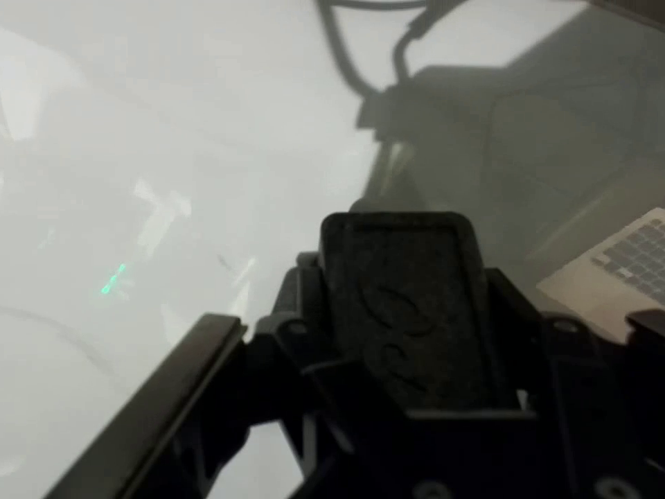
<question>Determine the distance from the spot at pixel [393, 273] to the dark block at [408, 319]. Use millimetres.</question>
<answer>15</answer>
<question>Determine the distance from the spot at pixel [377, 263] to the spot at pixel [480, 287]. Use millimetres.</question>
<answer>31</answer>
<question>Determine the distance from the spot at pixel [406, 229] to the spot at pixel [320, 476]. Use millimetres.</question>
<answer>93</answer>
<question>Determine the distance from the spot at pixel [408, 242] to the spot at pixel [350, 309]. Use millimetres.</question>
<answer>31</answer>
